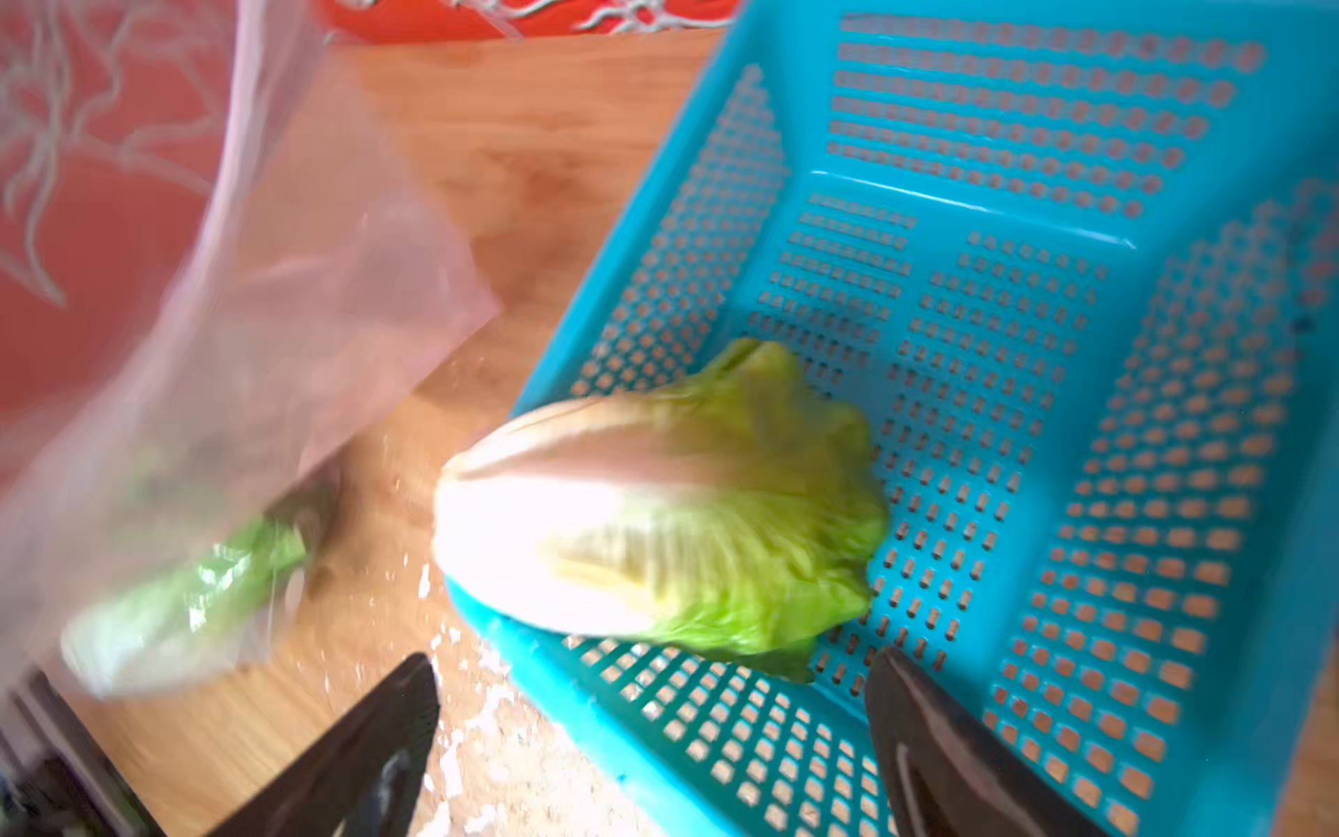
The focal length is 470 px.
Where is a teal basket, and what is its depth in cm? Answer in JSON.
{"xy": [1015, 204], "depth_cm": 27.2}
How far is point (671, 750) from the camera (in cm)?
16.6
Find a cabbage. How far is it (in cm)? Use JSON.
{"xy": [681, 515], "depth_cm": 17.1}
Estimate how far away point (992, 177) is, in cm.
26.8
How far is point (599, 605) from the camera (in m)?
0.166
